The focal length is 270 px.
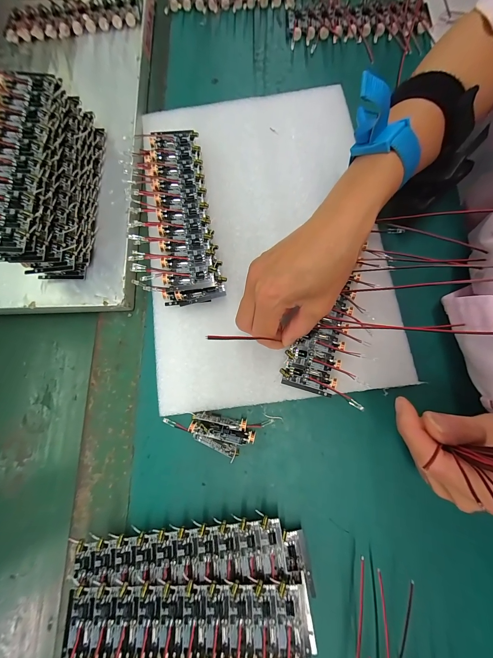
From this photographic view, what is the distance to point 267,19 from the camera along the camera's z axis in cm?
31.9

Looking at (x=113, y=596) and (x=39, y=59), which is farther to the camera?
(x=39, y=59)

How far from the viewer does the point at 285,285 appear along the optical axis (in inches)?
6.66

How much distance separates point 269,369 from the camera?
23.3 cm

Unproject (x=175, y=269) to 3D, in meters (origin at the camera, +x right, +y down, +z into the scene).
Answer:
(-0.061, -0.051, 0.230)

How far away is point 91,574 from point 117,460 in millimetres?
75

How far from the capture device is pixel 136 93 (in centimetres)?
28.5

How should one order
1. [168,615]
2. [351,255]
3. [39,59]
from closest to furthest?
[351,255] < [168,615] < [39,59]

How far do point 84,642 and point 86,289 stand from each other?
0.841 feet

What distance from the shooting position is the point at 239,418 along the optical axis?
23.7cm

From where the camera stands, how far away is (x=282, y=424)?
0.234 meters

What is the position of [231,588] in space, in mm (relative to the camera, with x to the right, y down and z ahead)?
(-10, 177, 190)

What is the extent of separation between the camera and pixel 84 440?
0.793 feet

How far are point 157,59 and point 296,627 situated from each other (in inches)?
22.29

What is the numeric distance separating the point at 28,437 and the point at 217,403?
0.608 ft

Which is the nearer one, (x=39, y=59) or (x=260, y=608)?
(x=260, y=608)

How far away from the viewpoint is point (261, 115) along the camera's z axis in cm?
28.0

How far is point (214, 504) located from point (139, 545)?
62 millimetres

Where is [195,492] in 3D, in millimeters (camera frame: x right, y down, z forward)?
(-42, 133, 224)

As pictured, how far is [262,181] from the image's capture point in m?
0.265

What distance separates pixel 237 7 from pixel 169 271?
369 millimetres

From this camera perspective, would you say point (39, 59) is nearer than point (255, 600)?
No

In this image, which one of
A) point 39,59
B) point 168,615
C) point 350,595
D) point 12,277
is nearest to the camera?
point 168,615
